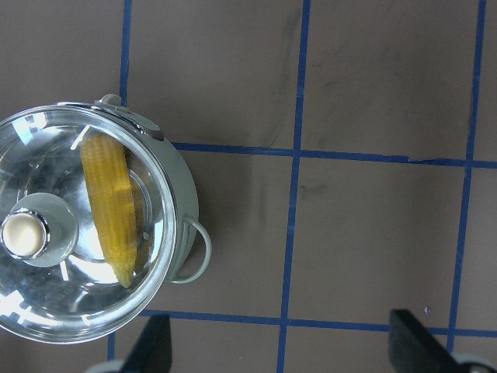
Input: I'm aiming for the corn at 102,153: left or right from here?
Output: Left
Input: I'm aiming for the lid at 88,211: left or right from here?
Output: Left
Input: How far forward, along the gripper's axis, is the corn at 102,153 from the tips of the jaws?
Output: 24.1cm
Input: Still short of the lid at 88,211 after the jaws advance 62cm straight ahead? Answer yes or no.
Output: No
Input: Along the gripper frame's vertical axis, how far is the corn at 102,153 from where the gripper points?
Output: Up by 7.3cm
